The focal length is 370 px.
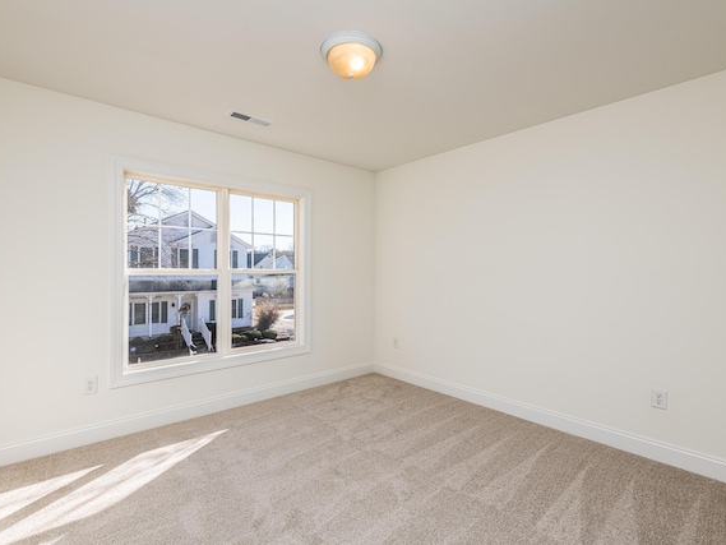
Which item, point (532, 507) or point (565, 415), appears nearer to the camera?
point (532, 507)

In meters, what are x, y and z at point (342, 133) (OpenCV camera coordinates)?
(-0.19, -1.24, 3.28)

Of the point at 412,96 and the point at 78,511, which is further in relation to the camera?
the point at 412,96

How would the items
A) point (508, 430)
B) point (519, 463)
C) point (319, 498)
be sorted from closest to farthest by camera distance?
point (319, 498) → point (519, 463) → point (508, 430)

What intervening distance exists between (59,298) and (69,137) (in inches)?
45.0

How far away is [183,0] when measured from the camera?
1681mm

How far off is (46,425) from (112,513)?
3.51 feet

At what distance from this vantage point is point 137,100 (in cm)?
263

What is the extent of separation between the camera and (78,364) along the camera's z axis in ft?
8.56

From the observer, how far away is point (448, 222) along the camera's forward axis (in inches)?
151

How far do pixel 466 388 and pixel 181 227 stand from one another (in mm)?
3064

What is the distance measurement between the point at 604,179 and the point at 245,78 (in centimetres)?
266

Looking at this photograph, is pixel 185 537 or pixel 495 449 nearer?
pixel 185 537

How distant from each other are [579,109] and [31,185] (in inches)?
156

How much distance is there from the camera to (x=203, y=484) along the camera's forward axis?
218 cm

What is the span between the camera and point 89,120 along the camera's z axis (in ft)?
8.62

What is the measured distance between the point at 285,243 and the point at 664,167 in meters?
3.22

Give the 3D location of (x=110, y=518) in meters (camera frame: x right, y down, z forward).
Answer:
(-1.31, 1.27, 1.87)

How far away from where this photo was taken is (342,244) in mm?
4272

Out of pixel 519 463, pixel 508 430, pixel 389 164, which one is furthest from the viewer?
pixel 389 164

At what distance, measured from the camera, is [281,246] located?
3902mm

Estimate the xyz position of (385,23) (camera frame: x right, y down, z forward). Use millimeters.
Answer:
(113, -1248, 1850)

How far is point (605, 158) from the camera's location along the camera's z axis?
110 inches
